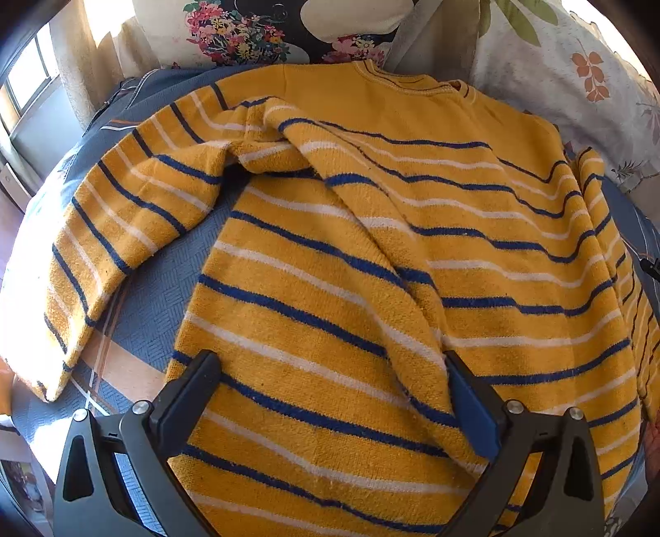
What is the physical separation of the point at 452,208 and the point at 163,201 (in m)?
0.19

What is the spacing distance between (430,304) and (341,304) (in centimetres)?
4.1

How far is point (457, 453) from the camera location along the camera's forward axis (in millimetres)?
77

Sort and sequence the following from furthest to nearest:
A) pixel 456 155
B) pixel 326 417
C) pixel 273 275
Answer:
pixel 456 155 → pixel 273 275 → pixel 326 417

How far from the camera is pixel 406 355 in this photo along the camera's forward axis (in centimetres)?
9.1

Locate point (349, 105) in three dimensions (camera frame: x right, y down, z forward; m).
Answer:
(0.018, -0.149, 0.183)

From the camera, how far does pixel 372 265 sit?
10.4 cm

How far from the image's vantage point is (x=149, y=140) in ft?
0.53

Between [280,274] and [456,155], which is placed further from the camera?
[456,155]

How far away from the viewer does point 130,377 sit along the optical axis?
0.335ft

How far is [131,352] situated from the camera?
10.8 centimetres

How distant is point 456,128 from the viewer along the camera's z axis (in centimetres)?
16.3

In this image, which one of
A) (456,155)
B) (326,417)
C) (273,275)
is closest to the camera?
(326,417)

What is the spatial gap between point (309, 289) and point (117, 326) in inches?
4.83

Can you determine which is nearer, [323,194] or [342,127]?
[323,194]

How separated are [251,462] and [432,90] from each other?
315 mm

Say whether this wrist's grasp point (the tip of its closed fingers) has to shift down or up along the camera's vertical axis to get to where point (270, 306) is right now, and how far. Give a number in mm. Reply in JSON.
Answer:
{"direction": "up", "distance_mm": 22}

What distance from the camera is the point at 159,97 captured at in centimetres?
19.7

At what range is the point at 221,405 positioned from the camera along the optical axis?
9.5 cm

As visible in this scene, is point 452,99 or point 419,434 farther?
point 452,99

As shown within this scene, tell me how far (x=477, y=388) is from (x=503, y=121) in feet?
0.93

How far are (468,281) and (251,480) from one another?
14.3 cm

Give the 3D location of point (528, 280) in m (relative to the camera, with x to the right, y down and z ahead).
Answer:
(0.123, 0.002, 0.121)

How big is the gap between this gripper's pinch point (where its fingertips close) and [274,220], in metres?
0.07

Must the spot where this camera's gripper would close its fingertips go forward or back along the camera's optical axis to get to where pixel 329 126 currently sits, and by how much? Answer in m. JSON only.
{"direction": "forward", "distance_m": 0.027}

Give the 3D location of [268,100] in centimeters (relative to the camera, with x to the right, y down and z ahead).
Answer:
(-4.1, -12.1, 14.0)

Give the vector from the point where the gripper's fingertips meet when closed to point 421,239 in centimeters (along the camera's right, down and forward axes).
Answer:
(5.1, -5.5, 0.0)
